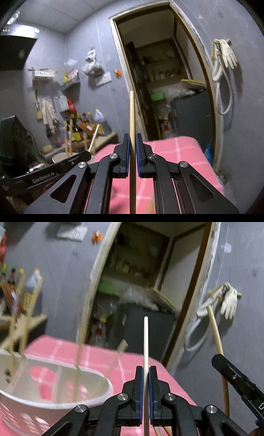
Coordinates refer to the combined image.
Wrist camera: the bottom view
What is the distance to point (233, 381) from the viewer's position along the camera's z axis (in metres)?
0.10

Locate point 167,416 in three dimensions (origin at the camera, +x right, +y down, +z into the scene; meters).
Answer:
(0.018, 0.048, 0.062)

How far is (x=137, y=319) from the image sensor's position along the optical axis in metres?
1.22

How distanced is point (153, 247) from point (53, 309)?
6.133 feet

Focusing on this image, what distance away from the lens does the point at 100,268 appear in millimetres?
711

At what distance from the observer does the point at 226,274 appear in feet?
2.52

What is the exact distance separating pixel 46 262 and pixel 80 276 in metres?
0.24

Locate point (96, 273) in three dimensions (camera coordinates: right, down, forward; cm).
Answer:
(-20.4, -31.5, 71.3)

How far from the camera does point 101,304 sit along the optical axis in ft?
6.54

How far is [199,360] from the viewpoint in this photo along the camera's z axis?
90.0cm

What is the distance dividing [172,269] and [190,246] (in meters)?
0.45

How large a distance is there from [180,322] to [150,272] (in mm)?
1322

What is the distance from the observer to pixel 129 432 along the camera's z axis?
0.20 meters

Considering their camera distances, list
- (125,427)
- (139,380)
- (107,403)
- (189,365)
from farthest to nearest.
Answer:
1. (189,365)
2. (125,427)
3. (139,380)
4. (107,403)

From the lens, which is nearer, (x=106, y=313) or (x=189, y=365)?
(x=189, y=365)

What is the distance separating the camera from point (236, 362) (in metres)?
0.60

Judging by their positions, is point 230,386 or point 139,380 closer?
point 139,380
